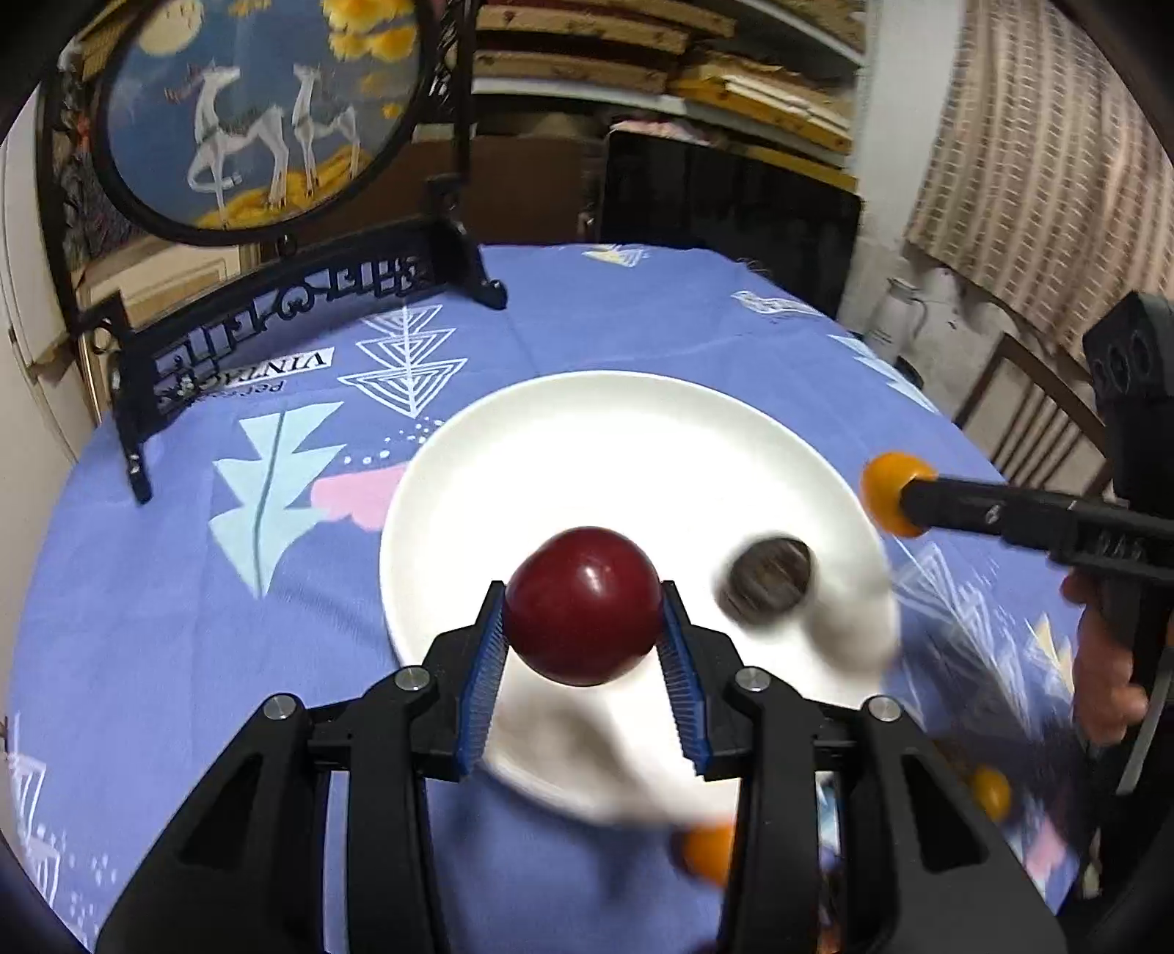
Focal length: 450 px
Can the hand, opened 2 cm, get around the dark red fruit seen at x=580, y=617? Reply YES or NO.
NO
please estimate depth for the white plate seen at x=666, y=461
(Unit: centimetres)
27.8 cm
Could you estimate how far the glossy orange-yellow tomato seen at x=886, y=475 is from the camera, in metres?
0.155 m
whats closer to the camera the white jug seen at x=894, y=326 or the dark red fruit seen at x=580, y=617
the dark red fruit
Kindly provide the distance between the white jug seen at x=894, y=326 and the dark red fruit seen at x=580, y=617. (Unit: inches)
60.4 in
